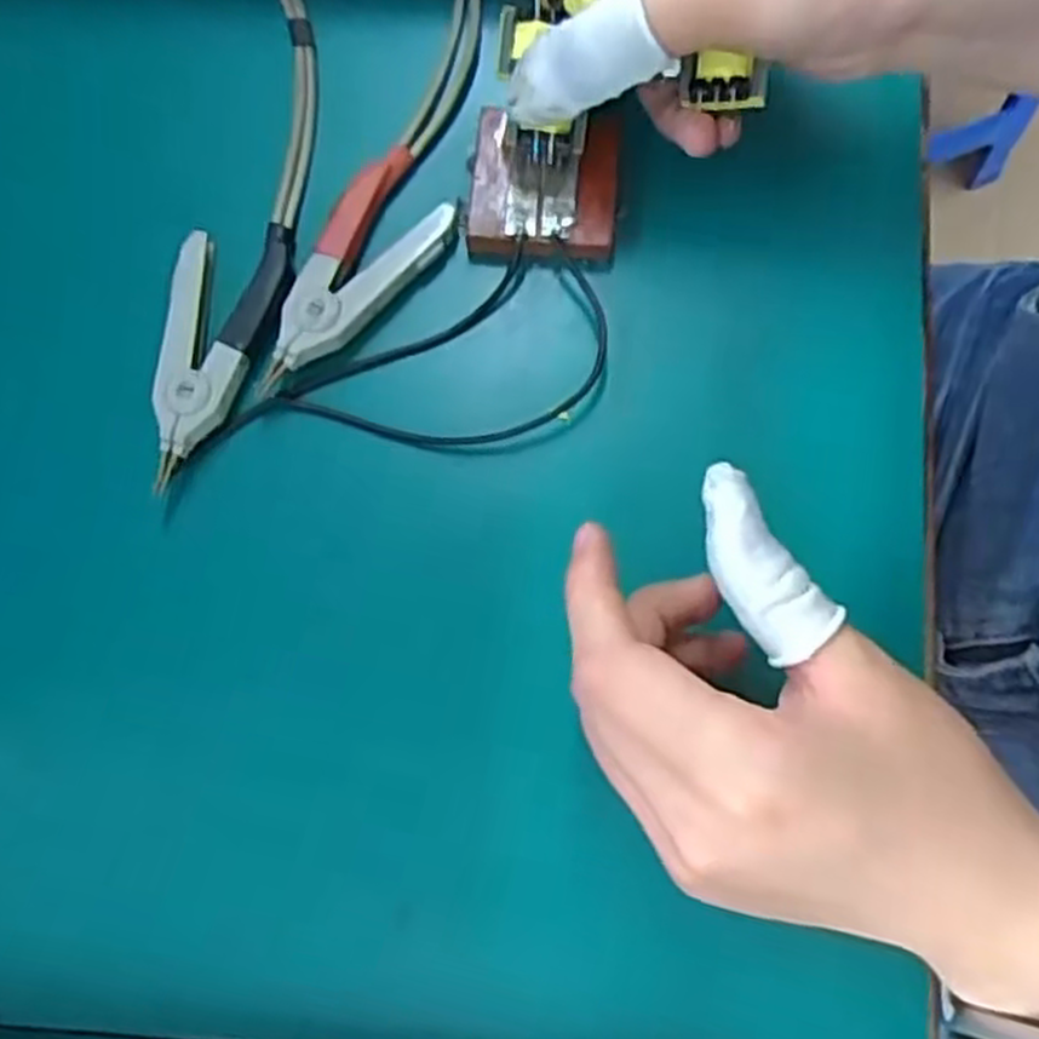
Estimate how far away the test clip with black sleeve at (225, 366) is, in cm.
30.9
